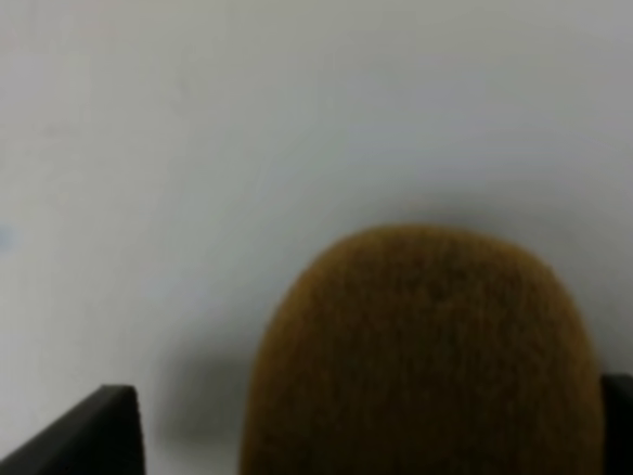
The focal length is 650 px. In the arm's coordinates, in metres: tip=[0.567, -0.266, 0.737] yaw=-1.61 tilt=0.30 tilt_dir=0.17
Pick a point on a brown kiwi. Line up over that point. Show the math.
Brown kiwi: pixel (423, 363)
Spot straight below the gripper: (371, 418)
Error right in the picture: about 0.007 m
Error up in the picture: about 0.018 m
Picture right, in the arm's axes = (cos(yaw), sin(yaw)) = (cos(-1.61), sin(-1.61)) = (-0.039, -0.999)
Picture up, in the arm's axes = (-sin(yaw), cos(yaw)) = (0.999, -0.039)
Move = error right * picture right + error up * picture up = 0.007 * (-0.039, -0.999) + 0.018 * (0.999, -0.039) = (0.018, -0.008) m
Target = tip + move = (0.567, -0.266) + (0.018, -0.008) = (0.585, -0.274) m
Length of the move = sqrt(0.018^2 + (-0.008)^2) = 0.01970 m
Lined up already (within 0.02 m)? 0.01970 < 0.02, so yes
